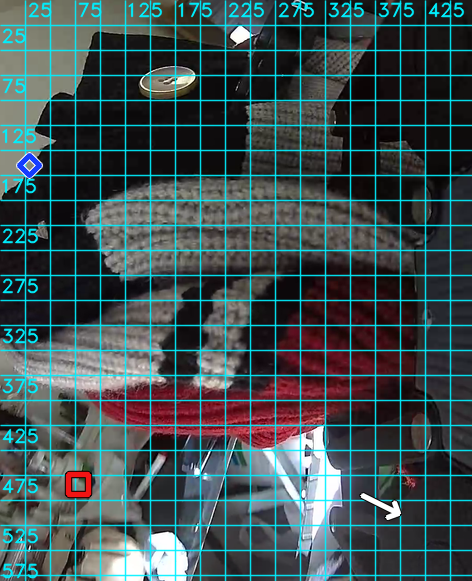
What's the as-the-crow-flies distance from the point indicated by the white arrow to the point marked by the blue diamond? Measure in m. 1.484 meters
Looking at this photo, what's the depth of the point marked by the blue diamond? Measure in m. 1.221 meters
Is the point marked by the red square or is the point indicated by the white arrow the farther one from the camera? the point marked by the red square
